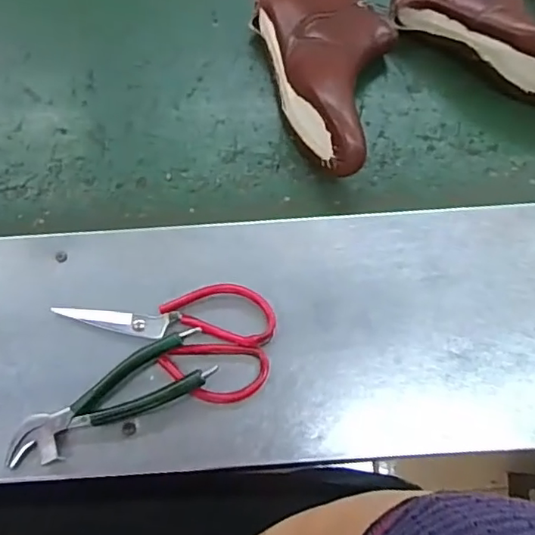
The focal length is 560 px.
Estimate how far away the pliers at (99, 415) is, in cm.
49.7
